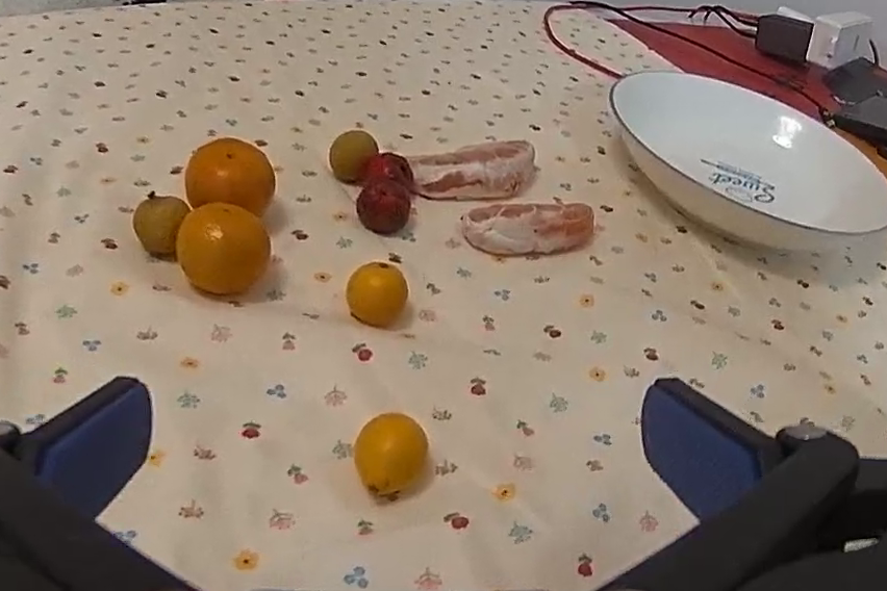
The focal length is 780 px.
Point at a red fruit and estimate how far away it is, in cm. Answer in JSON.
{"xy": [383, 204], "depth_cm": 36.3}
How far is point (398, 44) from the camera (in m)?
0.59
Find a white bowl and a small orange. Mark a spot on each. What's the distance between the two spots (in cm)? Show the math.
White bowl: pixel (741, 161), depth ≈ 50.5 cm
Small orange: pixel (227, 171), depth ≈ 33.5 cm
Gap across the image ≈ 31.5 cm
Depth gap = 50.5 − 33.5 = 17.0 cm
Distance = √(gap across the image² + depth gap²) = √(31.5² + 17.0²) = 35.8 cm
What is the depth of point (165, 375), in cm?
26.8
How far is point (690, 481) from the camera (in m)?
0.12
